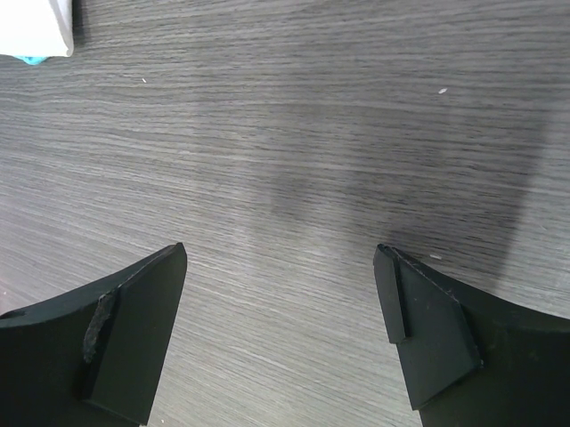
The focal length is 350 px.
* **dist the spot at pixel (228, 45) to the spot at pixel (264, 323) (meters):** 0.146
* **the spot at pixel (264, 323) minus the spot at pixel (228, 45) depth (meters):** 0.037
* **the spot at pixel (414, 281) depth estimate (meters):** 0.106
* **the spot at pixel (43, 170) to the spot at pixel (288, 87) depth separation (meters):** 0.116
